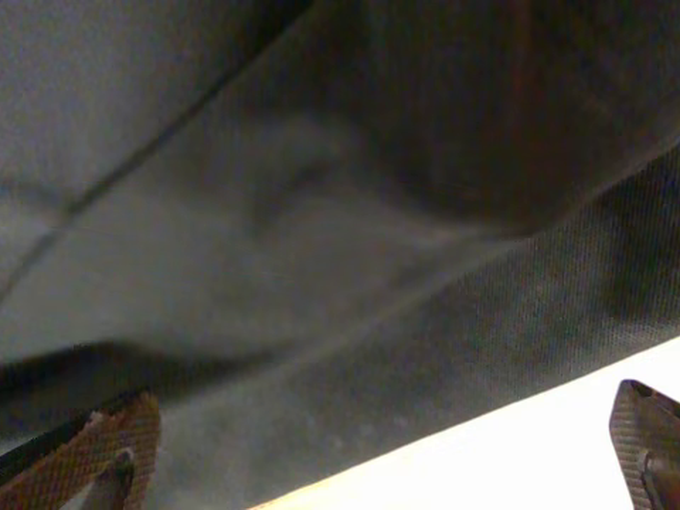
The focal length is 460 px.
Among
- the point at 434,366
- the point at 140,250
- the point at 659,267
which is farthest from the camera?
the point at 140,250

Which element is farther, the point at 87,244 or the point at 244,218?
the point at 87,244

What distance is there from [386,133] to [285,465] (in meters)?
0.136

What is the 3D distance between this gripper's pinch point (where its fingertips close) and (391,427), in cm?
7.0

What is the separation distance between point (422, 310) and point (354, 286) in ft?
0.071

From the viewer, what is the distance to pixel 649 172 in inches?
4.16

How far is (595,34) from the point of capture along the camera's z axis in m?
0.097

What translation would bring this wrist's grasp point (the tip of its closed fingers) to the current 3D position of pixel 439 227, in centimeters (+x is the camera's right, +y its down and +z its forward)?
(1.9, -4.2, 2.9)

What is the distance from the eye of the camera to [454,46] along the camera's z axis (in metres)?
0.107

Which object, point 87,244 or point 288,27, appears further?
point 87,244

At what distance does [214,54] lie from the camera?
127 millimetres

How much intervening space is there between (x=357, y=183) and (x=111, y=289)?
109mm

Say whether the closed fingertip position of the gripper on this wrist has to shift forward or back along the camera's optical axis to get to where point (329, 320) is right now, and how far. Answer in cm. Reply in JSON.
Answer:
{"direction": "forward", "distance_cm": 5.3}

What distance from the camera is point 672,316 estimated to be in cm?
11.2

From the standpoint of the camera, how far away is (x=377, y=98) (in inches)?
4.59

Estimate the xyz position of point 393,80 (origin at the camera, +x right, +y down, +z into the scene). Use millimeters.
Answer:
(13, -44, 114)

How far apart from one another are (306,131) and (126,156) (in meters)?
0.062

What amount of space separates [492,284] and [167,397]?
0.138m

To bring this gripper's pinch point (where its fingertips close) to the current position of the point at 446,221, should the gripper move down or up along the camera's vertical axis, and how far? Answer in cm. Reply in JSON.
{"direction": "up", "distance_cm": 4.3}

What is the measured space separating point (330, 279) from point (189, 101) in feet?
0.215

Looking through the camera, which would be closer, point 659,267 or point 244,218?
point 659,267

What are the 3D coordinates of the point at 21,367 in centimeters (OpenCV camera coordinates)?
(-14.1, 5.0, 21.7)

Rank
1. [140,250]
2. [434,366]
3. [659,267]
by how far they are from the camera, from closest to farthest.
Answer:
[659,267] → [434,366] → [140,250]

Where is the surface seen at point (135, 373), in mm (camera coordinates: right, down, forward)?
(-83, 48, 194)

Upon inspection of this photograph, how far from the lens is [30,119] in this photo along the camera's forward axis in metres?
0.157

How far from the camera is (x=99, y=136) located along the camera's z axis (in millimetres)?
150

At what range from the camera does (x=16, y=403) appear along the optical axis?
0.738ft
